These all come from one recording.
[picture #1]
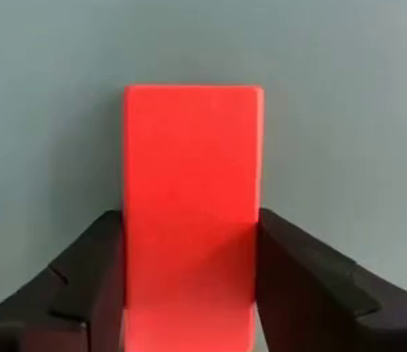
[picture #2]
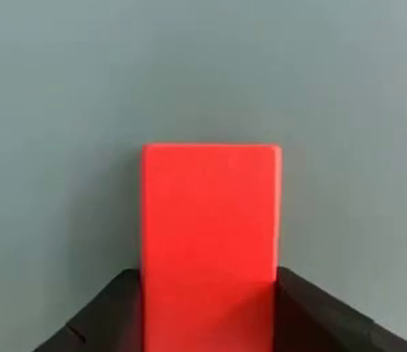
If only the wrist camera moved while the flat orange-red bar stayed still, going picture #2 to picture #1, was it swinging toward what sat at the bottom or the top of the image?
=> The bottom
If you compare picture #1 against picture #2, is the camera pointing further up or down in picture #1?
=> Down
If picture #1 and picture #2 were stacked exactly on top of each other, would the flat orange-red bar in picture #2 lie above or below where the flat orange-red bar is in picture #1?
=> Below
